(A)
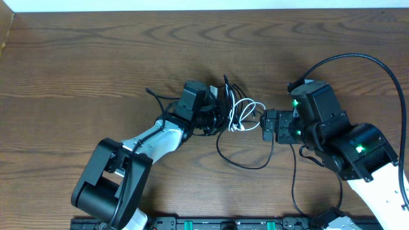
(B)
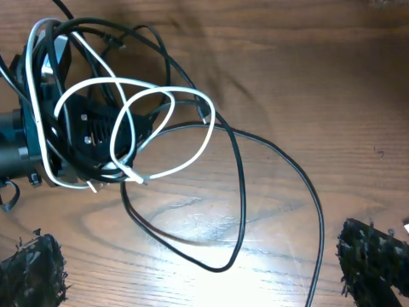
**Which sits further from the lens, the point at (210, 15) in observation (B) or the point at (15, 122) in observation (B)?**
Farther: the point at (210, 15) in observation (B)

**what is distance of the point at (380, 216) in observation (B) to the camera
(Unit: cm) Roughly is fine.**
That's 30 cm.

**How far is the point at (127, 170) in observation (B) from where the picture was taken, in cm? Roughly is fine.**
The camera is 23 cm from the point at (127, 170) in observation (B).

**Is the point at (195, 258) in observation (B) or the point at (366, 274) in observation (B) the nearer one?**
the point at (366, 274) in observation (B)

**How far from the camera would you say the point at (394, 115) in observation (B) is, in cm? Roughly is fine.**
It's about 30 cm away.

